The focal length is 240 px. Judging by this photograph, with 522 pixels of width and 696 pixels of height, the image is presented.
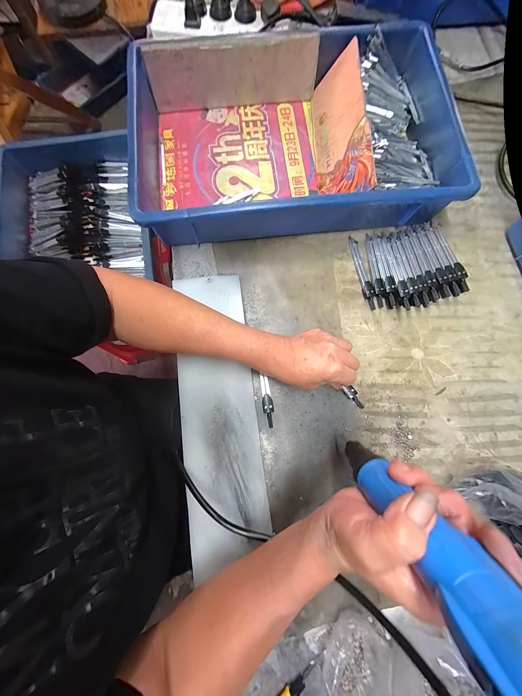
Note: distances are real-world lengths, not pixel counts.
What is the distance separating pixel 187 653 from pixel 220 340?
0.832 feet

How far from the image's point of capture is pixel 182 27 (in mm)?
405

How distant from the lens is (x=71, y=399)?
20.9cm

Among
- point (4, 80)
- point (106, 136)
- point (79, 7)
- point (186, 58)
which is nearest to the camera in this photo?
point (186, 58)

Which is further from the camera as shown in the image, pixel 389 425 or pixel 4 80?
pixel 4 80

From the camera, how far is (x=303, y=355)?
26.6 cm

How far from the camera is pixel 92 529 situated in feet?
0.60

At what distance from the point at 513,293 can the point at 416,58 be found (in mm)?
368

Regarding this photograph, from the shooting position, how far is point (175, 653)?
0.606ft

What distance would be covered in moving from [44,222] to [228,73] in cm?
45.7

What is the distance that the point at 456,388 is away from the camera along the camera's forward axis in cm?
32.0

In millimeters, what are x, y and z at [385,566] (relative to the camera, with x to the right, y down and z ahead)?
(71, 126, 139)

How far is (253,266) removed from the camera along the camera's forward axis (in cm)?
34.7

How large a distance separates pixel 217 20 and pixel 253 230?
0.39m

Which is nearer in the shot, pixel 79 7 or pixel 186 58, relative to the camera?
pixel 186 58

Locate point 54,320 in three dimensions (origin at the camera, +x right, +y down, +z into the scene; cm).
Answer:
(-16.4, -2.2, 19.1)

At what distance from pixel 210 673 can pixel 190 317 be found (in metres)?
0.28

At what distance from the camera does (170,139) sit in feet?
1.25

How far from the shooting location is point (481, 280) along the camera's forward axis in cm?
34.8

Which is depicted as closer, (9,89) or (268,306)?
(268,306)

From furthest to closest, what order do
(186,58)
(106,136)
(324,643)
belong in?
(106,136), (186,58), (324,643)

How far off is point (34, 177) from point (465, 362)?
895 millimetres

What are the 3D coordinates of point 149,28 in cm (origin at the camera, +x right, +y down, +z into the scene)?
(-18.7, -53.5, 40.2)
